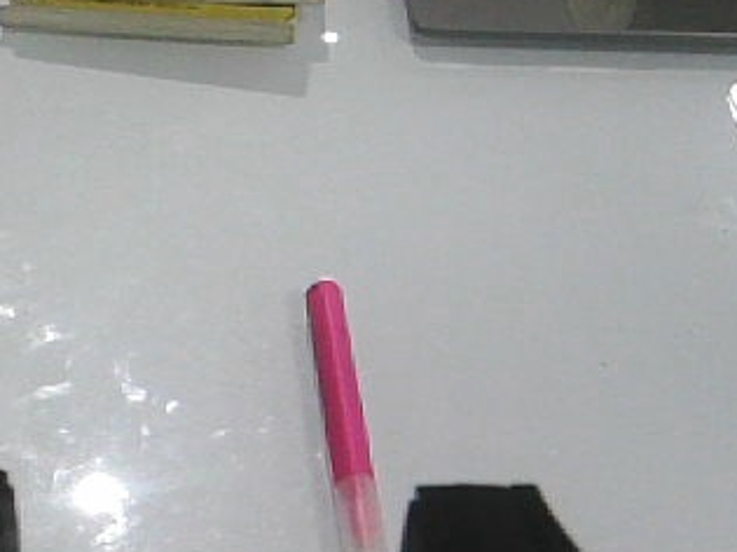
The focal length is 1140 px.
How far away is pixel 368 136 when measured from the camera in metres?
0.558

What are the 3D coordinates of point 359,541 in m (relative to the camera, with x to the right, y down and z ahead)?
(-0.003, 0.093, 0.406)

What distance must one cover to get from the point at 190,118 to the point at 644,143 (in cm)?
22.0

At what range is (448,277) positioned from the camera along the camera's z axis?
50.5 centimetres

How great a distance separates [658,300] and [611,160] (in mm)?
87

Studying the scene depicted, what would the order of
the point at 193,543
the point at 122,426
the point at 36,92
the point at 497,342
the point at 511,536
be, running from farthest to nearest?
1. the point at 36,92
2. the point at 497,342
3. the point at 122,426
4. the point at 193,543
5. the point at 511,536

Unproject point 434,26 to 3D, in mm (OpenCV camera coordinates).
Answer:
(33, -129, 606)

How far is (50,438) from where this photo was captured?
0.422m

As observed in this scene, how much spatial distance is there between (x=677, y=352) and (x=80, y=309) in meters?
0.247

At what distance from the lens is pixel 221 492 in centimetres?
41.9

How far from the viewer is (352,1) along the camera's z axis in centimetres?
62.9

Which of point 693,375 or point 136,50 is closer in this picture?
point 693,375

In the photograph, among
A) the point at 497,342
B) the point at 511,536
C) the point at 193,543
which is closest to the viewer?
the point at 511,536

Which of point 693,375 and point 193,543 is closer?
point 193,543

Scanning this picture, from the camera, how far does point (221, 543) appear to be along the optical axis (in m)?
0.405

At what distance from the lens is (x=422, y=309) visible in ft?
1.609

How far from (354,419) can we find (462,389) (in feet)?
0.179

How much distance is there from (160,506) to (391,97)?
10.11 inches

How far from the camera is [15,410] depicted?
428 mm

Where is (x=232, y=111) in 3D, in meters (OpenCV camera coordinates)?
(-0.066, -0.081, 0.558)

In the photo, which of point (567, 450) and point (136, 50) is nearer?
point (567, 450)

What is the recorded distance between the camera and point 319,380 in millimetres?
456

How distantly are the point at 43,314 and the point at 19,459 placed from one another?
70 mm
